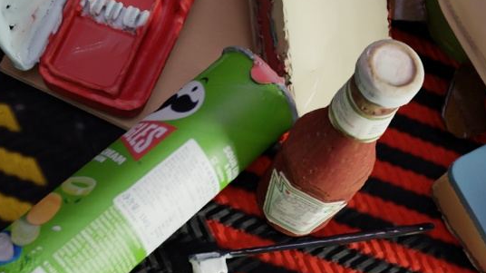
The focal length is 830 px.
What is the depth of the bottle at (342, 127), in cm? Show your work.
Edge pixels: (413, 49), (271, 226)
Physical size ≈ 13.7 cm
Size in the image = √((413 - 271)² + (226 - 49)²) = 227 px
Distance from the camera = focal length · physical size / size in the image = 830 · 13.7 / 227 = 50.1 cm
